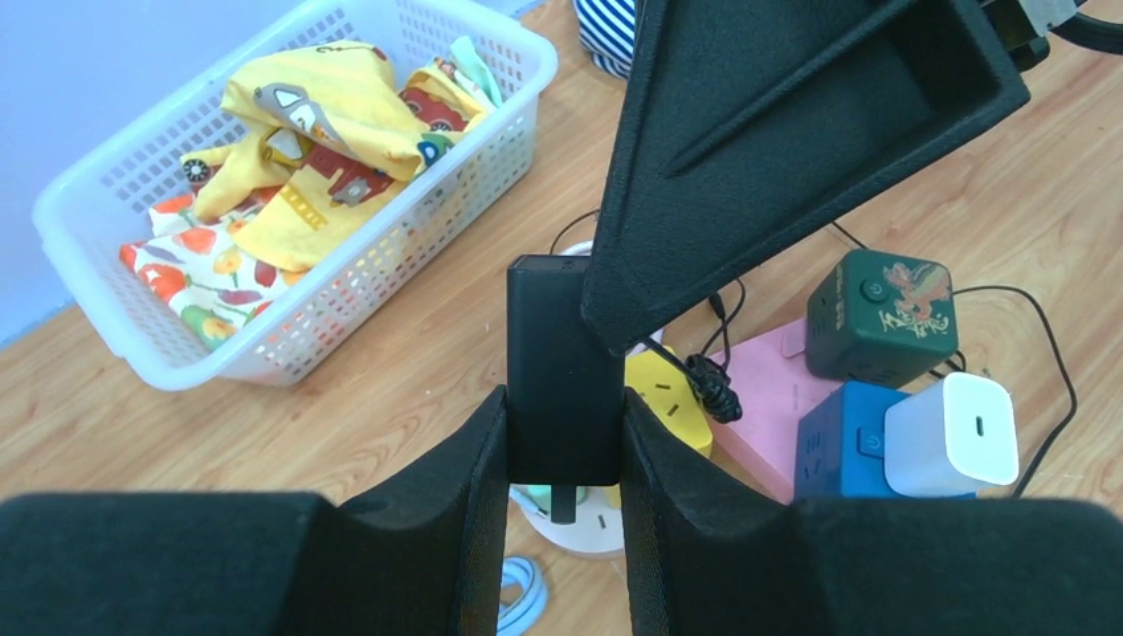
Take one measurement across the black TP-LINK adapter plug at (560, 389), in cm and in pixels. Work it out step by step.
True size ≈ 2.5 cm
Edges: (507, 389), (623, 389)
Size in the image = 623 - 507 = 116 px
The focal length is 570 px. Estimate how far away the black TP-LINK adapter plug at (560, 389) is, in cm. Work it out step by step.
Depth = focal length × true size / size in the image = 570 × 2.5 / 116 = 12.3 cm
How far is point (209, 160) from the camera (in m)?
0.485
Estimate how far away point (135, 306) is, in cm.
38.5
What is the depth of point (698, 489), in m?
0.081
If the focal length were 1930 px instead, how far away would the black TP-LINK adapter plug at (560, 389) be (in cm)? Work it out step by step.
Depth = focal length × true size / size in the image = 1930 × 2.5 / 116 = 41.6 cm
